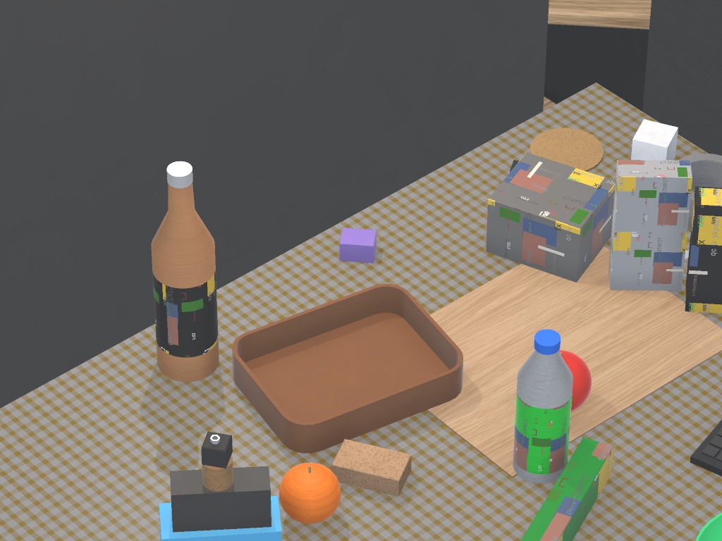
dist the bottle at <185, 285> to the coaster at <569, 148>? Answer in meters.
0.69
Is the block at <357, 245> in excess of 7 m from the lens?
nope
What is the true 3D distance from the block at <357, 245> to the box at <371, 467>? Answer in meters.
0.41
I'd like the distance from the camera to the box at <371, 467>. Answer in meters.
3.46
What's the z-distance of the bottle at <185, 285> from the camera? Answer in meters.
3.51
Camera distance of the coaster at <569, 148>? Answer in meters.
3.97
